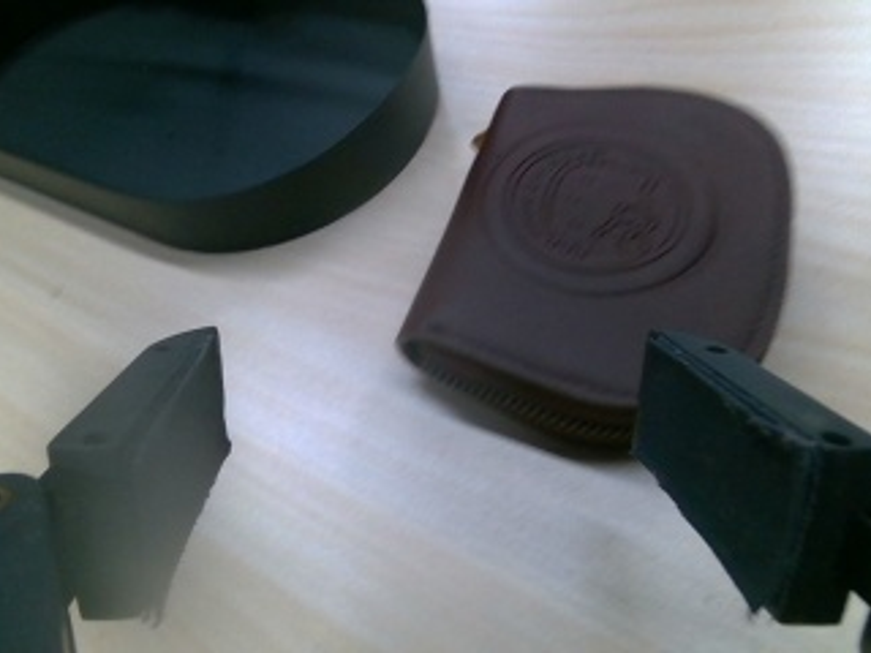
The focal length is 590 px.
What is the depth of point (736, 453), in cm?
7.3
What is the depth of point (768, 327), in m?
0.135
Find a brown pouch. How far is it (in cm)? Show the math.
Pixel: (616, 238)
Edge pixels: (463, 193), (773, 327)
Span in the image = sqrt((773 - 463)^2 + (327 - 193)^2) = 338 px
Physical span: about 8.6 cm
Distance from the camera = focal length * physical span / span in the image = 590 * 8.6 / 338 = 15.0 cm
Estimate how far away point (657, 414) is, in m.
0.090
